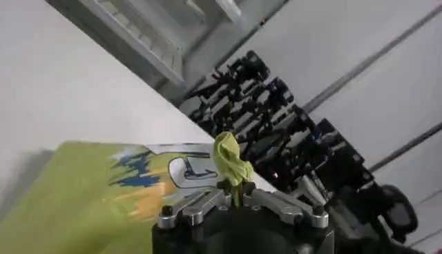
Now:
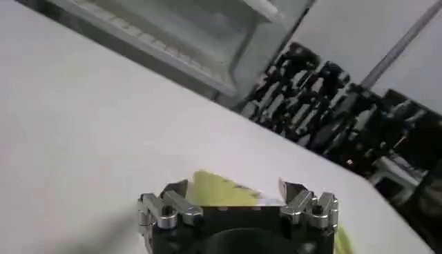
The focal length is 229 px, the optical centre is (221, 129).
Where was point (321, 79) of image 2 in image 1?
[267, 92]
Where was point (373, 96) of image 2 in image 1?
[308, 120]
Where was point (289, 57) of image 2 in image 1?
[244, 63]
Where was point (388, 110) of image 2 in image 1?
[317, 136]
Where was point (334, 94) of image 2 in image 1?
[277, 110]
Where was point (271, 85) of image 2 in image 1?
[221, 86]
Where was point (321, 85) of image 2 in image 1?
[266, 98]
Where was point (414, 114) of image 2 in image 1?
[337, 145]
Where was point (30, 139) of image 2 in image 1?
out of view
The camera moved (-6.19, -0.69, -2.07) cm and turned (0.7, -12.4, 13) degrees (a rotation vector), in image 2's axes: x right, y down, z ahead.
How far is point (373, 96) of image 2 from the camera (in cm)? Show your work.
Match in image 1: (308, 120)
Lens distortion: small
Without the rotation = (308, 120) rotated by (-0.7, 12.4, -13) degrees = (366, 94)
Disparity in x = 366 - 373 = -7 px, too small to triangulate
Estimated depth ≈ 131.2 cm
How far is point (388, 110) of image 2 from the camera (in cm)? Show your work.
Match in image 1: (317, 136)
Lens distortion: small
Without the rotation = (317, 136) rotated by (-0.7, 12.4, -13) degrees = (381, 109)
Disparity in x = 381 - 388 = -7 px, too small to triangulate
Estimated depth ≈ 123.0 cm
